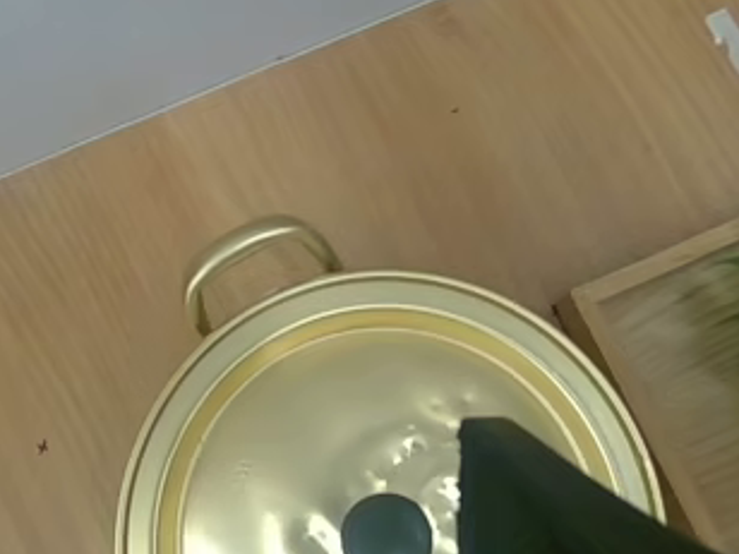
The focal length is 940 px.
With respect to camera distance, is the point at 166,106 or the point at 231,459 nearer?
the point at 231,459

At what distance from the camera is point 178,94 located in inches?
15.92

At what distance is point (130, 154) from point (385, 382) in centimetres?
17.0

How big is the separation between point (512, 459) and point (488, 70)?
0.336 metres

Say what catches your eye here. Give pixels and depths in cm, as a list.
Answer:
- knob (387, 538): 28.6 cm

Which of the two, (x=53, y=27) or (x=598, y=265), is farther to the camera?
(x=598, y=265)

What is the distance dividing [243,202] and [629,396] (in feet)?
0.575

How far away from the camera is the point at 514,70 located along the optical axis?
0.420 metres

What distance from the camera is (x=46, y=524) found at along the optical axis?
361 millimetres

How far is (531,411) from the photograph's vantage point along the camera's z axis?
1.017 feet

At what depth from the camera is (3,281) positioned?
38.6cm

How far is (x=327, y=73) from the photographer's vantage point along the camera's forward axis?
16.43 inches

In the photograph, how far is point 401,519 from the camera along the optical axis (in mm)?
288

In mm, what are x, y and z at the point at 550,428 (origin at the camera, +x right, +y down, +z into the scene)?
(58, 49, 309)

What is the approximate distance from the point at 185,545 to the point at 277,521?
0.031 m

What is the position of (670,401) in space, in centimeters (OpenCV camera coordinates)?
(11.7, 4.9, 37.6)

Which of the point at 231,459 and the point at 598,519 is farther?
the point at 231,459

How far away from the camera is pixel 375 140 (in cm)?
41.0
